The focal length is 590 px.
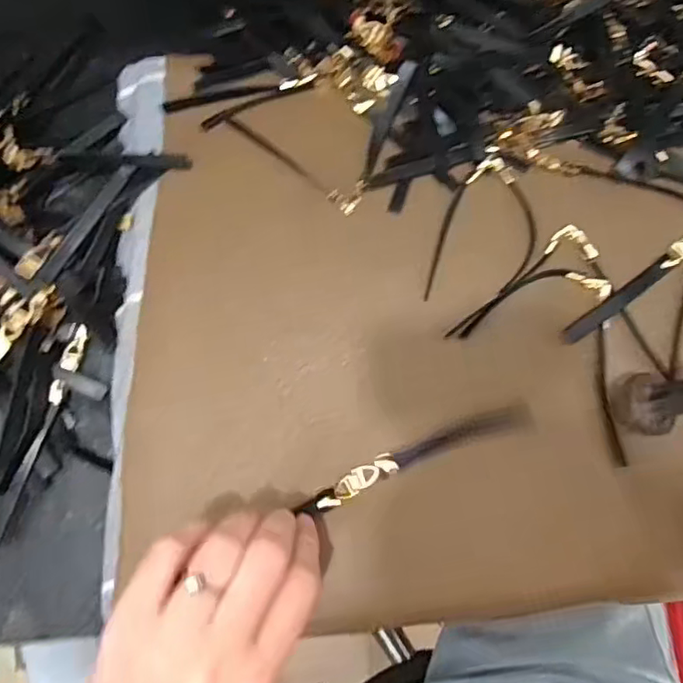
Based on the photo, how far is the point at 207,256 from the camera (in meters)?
0.38

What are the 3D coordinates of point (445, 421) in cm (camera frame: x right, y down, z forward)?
(6.2, 4.4, 35.4)

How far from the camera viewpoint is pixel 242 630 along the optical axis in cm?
26.1

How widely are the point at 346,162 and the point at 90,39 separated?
0.741ft

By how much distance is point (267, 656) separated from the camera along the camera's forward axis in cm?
26.6

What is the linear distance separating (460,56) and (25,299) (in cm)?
31.7

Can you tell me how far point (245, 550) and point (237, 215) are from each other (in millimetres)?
211

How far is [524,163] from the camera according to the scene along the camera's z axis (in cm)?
38.3

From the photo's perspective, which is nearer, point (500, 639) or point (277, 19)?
point (277, 19)

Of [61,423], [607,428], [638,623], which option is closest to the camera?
[607,428]

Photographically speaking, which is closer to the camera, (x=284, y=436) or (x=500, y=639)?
(x=284, y=436)

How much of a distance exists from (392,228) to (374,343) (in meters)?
0.08

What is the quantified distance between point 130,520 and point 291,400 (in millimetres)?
110

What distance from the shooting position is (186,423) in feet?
1.21

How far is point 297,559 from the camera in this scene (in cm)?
28.7

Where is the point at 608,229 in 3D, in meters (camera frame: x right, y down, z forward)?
(0.175, -0.075, 0.367)

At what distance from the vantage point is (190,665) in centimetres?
25.5

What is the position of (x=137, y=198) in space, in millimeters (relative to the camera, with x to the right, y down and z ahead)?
(-137, -100, 400)

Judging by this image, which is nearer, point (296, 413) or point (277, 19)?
point (296, 413)

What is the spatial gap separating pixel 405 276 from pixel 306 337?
7.4 cm

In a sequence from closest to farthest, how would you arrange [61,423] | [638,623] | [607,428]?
[607,428], [61,423], [638,623]

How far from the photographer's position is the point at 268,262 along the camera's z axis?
1.262 feet

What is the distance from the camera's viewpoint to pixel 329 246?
383 mm
